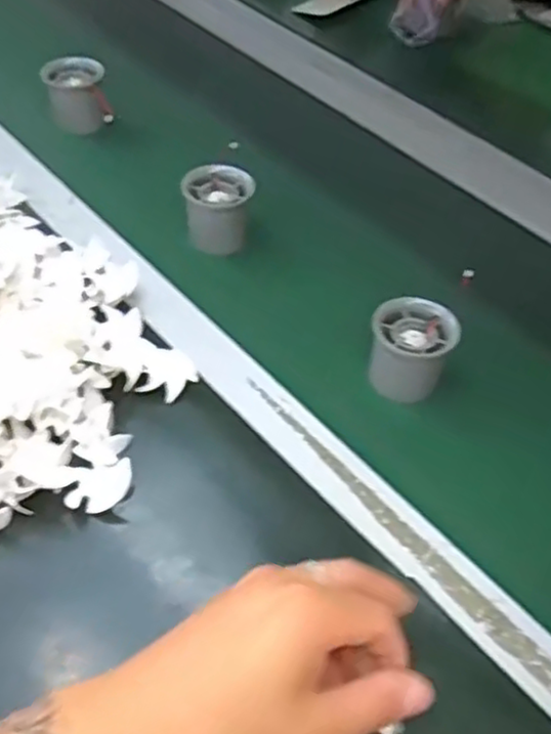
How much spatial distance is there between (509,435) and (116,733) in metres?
0.42

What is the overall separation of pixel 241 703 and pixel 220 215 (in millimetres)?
414

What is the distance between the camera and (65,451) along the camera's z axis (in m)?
0.45

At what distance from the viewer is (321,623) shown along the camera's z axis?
27.8 cm

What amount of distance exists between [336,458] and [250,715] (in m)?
0.22

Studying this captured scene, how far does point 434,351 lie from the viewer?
0.48 metres

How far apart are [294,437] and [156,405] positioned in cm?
9.8

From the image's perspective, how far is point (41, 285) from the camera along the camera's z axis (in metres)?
0.53

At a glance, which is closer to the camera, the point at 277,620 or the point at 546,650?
the point at 277,620

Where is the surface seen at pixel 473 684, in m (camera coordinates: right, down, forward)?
(0.110, 0.176, 0.385)

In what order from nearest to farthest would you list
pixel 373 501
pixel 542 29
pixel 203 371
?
pixel 373 501 → pixel 203 371 → pixel 542 29

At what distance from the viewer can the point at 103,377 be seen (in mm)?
486

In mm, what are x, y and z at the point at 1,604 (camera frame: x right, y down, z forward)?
(-164, 143, 424)

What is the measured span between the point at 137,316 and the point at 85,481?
0.14 meters

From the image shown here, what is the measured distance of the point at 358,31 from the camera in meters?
0.98

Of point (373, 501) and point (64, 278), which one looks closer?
point (373, 501)

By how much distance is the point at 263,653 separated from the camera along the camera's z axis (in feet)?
0.88

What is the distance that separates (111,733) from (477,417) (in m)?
0.41

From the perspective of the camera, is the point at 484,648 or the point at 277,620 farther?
the point at 484,648

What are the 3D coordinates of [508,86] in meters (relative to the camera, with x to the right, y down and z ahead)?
(0.312, -0.374, 0.968)

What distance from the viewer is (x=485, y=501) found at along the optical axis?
0.58m

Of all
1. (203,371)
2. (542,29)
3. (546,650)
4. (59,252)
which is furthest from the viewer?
(542,29)

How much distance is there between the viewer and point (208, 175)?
1.962 ft
